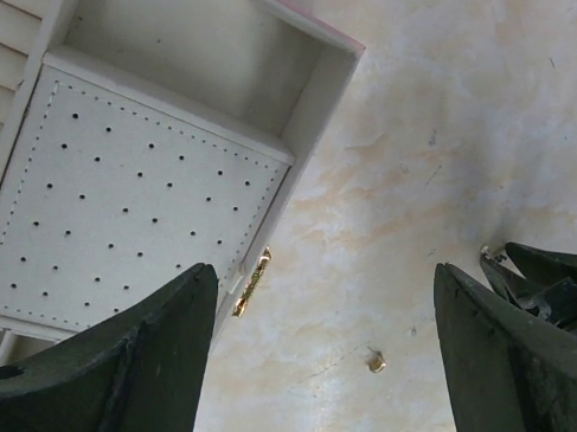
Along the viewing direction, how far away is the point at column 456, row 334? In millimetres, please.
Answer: It's 117mm away.
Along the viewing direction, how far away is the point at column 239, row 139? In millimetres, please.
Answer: It's 203mm away.
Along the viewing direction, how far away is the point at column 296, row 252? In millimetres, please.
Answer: It's 321mm away.
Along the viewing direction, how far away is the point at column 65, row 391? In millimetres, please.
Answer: It's 66mm away.
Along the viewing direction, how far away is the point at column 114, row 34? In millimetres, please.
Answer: It's 209mm away.
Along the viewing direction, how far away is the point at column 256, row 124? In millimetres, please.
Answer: It's 239mm away.
